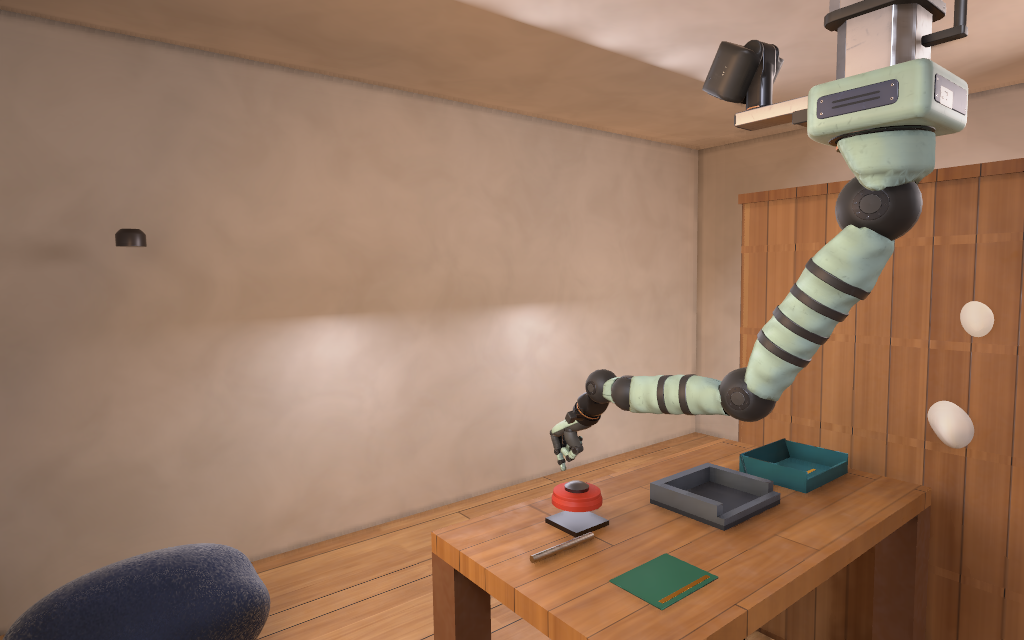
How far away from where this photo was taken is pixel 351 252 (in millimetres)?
2995

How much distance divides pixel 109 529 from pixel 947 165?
185.86 inches

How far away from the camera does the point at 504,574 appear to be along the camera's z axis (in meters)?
1.188

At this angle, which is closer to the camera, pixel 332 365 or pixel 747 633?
pixel 747 633

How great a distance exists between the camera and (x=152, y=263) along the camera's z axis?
2.463m

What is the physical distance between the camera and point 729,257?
15.023 feet

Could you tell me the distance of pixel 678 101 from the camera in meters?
3.394

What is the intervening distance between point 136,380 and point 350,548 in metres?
1.262

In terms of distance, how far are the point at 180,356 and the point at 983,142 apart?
4.353 meters

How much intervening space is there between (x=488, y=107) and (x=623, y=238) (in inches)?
55.56

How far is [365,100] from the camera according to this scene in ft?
9.836

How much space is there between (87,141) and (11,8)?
49.0cm

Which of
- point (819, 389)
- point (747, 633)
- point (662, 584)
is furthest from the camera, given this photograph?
point (819, 389)

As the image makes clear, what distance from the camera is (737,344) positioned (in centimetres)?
456.8

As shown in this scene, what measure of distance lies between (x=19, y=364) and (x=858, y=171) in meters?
2.781

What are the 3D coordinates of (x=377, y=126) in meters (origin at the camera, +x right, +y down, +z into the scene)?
(-0.706, -1.016, 3.045)

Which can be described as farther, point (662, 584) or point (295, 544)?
point (295, 544)

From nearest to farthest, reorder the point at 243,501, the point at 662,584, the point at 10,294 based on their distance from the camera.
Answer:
1. the point at 662,584
2. the point at 10,294
3. the point at 243,501

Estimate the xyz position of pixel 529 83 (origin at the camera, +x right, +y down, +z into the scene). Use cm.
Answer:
(9.2, -123.9, 303.8)

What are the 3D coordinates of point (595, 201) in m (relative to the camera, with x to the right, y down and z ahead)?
(0.584, -0.829, 4.056)

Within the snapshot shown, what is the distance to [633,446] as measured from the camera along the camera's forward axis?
174.98 inches

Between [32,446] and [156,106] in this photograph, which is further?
[156,106]

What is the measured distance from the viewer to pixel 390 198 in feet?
10.210
